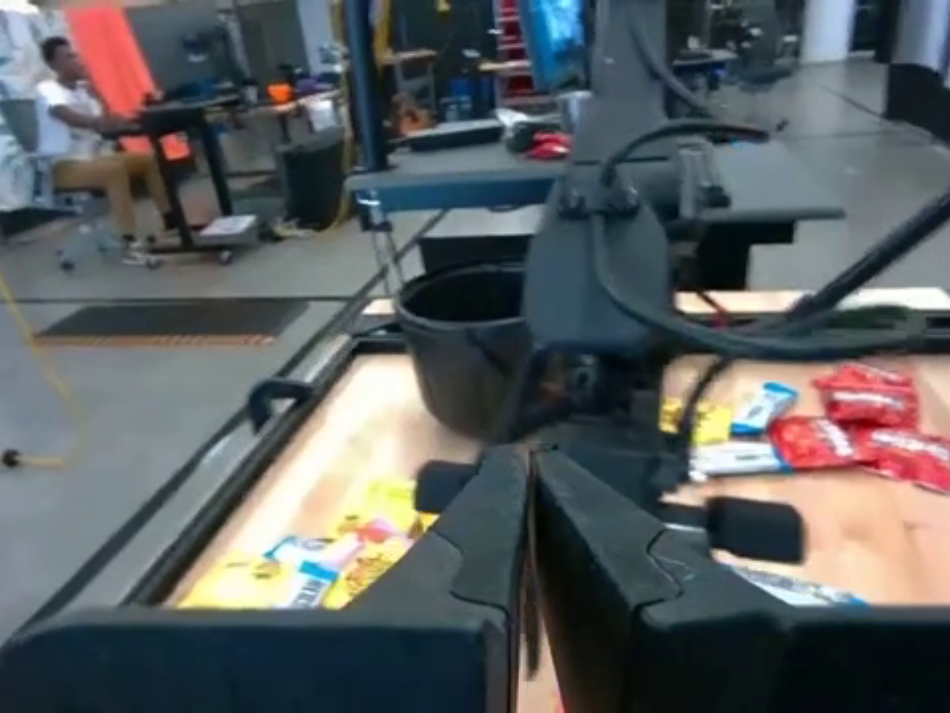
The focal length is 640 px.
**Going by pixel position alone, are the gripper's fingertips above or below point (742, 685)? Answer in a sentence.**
In the 2D image, the gripper's fingertips are above point (742, 685).

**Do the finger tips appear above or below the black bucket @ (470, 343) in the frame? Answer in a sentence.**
In the frame, the finger tips are below the black bucket @ (470, 343).

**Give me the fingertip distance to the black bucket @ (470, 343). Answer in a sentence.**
The black bucket @ (470, 343) sits 43.8 cm from the gripper's fingertips.

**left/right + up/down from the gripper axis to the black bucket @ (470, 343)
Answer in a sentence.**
In gripper coordinates, pointing the fingers straight at the black bucket @ (470, 343) calls for a shift of 1.1 cm left and 11.6 cm down.

